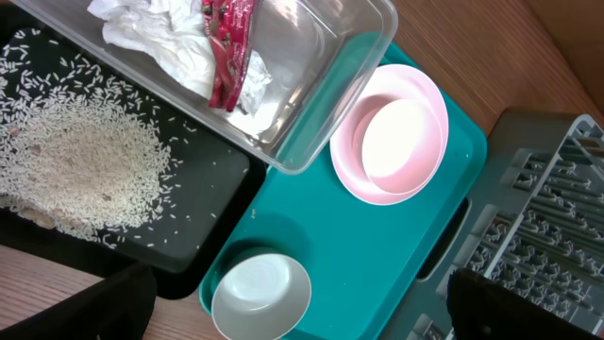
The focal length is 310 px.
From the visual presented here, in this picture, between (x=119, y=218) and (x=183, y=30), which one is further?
(x=119, y=218)

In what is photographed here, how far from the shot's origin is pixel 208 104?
12.26 inches

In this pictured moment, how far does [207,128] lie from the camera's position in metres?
0.345

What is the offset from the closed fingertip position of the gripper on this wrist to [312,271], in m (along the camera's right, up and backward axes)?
(0.014, -0.109, -0.339)

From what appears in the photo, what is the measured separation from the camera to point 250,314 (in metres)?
0.403

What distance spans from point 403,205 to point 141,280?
0.426 m

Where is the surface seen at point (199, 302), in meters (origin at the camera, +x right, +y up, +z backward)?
(-0.132, -0.167, -0.386)

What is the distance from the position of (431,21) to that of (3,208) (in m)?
0.541

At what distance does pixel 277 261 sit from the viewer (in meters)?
0.400

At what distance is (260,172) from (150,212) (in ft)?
0.429

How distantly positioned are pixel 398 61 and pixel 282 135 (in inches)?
7.18

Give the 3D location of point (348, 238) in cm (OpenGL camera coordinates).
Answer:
(6.5, -9.7, -44.3)

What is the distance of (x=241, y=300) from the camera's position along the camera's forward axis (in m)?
0.402

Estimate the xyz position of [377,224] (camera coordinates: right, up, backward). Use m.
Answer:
(0.109, -0.079, -0.455)

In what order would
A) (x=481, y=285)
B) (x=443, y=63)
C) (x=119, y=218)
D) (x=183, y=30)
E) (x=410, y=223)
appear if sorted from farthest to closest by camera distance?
1. (x=410, y=223)
2. (x=443, y=63)
3. (x=119, y=218)
4. (x=183, y=30)
5. (x=481, y=285)

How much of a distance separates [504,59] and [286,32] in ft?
1.180

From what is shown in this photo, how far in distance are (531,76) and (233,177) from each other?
1.677 ft

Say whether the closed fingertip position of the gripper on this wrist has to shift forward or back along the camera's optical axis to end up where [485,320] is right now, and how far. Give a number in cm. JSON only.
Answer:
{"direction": "back", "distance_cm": 1.8}

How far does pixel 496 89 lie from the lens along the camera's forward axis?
1.590 feet

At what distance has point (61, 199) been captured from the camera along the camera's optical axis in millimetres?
310

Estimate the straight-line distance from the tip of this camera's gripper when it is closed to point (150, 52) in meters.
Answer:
0.263

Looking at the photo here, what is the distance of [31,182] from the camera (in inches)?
11.74

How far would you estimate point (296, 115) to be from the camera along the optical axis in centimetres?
36.8

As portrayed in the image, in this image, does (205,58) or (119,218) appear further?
(119,218)

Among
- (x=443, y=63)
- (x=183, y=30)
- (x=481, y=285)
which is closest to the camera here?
(x=481, y=285)

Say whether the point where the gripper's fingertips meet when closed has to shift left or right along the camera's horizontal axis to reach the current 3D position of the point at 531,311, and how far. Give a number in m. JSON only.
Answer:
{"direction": "right", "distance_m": 0.050}

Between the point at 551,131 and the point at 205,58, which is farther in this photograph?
the point at 551,131
